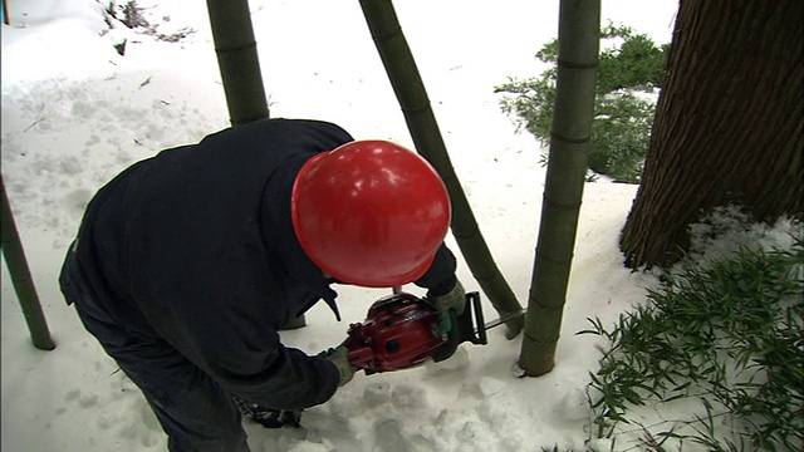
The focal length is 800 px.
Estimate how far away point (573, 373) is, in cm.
161.4
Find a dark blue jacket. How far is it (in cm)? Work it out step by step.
Position in the image: (219, 259)
Opposite edges: (136, 165), (336, 387)
Size in pixels = √((336 − 136)² + (387 − 165)²) = 299 px
Actual size ≈ 46.4 cm
Depth = focal length × actual size / size in pixels = 800 × 46.4 / 299 = 124.1 cm
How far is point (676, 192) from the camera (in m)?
1.563
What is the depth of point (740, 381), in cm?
145.6
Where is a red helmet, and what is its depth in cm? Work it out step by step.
Position in the image: (371, 214)
Opposite edges: (293, 188), (445, 235)
Size in pixels = √((445 − 293)² + (235 − 188)²) = 159 px
Actual size ≈ 23.4 cm
Depth = focal length × actual size / size in pixels = 800 × 23.4 / 159 = 117.7 cm
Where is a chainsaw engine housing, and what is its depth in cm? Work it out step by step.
Position in the image: (407, 333)
Opposite edges: (343, 344), (481, 320)
Size in pixels = √((481 − 343)² + (344 − 320)²) = 140 px
Actual size ≈ 27.4 cm
Depth = focal length × actual size / size in pixels = 800 × 27.4 / 140 = 156.6 cm
